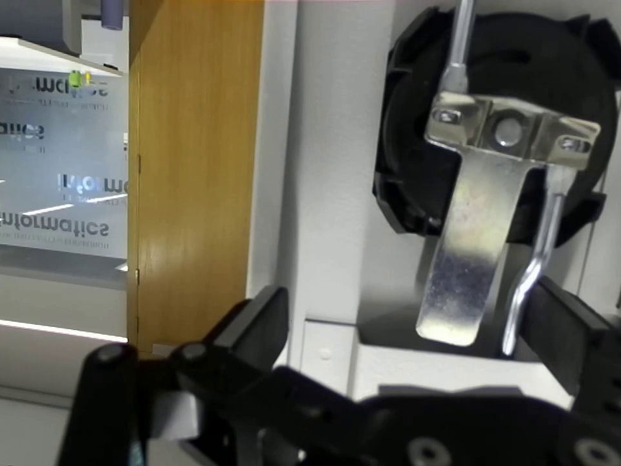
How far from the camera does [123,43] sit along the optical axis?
8.068 feet

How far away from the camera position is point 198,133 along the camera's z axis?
237.5 centimetres

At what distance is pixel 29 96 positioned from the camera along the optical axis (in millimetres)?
2648

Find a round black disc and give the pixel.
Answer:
(535, 70)

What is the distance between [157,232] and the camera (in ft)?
8.147

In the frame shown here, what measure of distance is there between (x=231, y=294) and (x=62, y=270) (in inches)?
45.93

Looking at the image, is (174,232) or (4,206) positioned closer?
(174,232)

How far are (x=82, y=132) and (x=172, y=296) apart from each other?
112.1 cm

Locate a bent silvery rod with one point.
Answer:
(547, 233)

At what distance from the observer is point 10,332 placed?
113.80 inches

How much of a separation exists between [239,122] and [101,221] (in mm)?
1081

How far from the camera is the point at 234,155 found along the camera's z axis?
7.708 feet

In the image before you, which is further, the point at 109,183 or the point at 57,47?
the point at 109,183

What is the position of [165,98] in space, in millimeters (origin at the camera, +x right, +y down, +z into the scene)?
(-789, -733, 2390)

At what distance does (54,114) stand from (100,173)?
0.459 meters

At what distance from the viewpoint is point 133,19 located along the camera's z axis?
2.378 m

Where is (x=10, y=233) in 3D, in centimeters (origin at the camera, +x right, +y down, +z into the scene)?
(-191.7, 0.2, 280.0)

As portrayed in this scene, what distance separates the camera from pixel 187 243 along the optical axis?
2.456 meters

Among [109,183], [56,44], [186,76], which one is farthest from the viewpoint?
[109,183]
